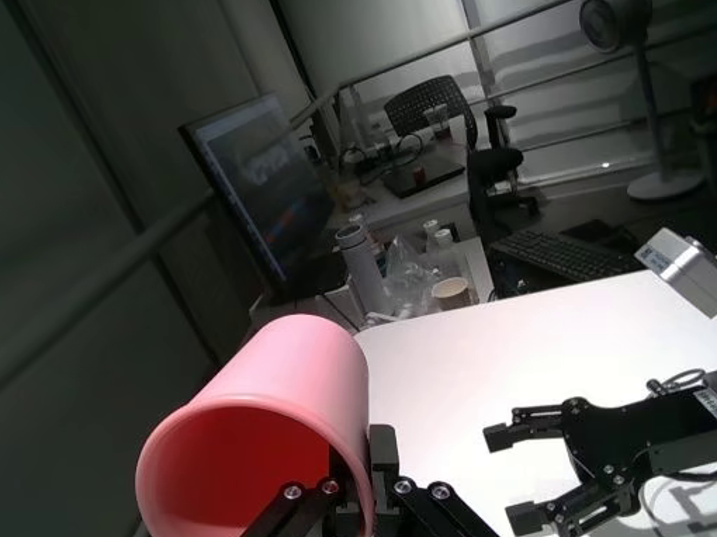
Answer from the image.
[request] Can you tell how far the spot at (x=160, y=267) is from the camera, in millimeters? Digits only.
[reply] 1408
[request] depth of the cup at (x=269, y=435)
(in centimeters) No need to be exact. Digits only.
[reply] 21
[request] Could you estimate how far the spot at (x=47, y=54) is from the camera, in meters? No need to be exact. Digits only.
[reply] 1.21
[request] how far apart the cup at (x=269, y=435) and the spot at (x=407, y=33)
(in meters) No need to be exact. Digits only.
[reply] 3.24
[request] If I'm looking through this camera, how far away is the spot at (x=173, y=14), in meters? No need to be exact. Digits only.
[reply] 1.91
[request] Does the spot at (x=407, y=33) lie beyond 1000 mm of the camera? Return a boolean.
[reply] true
